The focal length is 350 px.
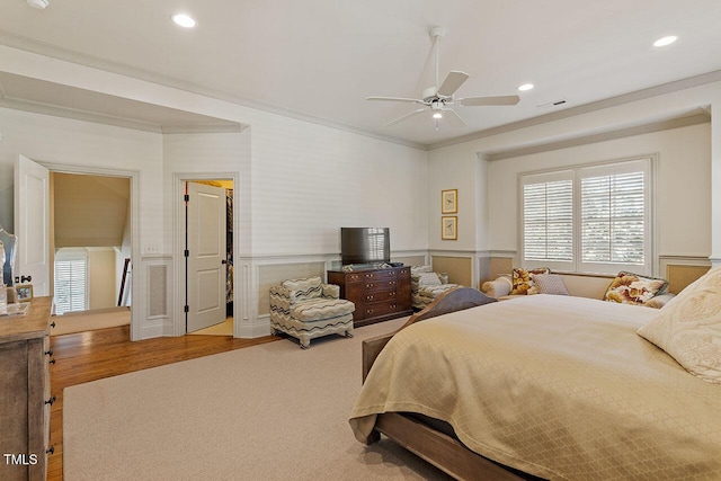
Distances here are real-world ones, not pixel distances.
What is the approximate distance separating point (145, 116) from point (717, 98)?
6.39 metres

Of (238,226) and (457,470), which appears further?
(238,226)

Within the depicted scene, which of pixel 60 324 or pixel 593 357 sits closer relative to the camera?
pixel 593 357

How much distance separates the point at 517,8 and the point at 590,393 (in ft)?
9.11

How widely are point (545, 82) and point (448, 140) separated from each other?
2.37 m

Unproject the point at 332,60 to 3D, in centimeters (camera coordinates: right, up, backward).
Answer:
(-27, 179, -349)

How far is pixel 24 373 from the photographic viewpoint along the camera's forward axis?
1557 millimetres

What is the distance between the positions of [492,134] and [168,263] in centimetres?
526

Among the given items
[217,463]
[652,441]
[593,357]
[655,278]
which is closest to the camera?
[652,441]

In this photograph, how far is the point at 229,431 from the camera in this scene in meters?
2.34

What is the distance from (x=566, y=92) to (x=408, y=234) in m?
3.22

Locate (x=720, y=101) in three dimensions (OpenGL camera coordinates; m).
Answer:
(3.81, 1.47, -3.72)

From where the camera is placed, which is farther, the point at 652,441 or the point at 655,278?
the point at 655,278

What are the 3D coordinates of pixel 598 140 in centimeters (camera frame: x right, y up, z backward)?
(337, 142, -496)

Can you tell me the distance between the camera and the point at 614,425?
3.85 feet

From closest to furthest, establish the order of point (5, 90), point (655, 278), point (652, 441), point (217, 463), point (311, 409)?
point (652, 441), point (217, 463), point (311, 409), point (5, 90), point (655, 278)

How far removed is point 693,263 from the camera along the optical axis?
13.8 ft

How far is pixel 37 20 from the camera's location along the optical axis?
9.20 ft

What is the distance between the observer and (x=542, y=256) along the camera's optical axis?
5594 mm

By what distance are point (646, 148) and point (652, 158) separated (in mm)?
159

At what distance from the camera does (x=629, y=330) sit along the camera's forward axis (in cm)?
192

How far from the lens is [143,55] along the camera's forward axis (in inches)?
132

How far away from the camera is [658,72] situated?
12.3ft
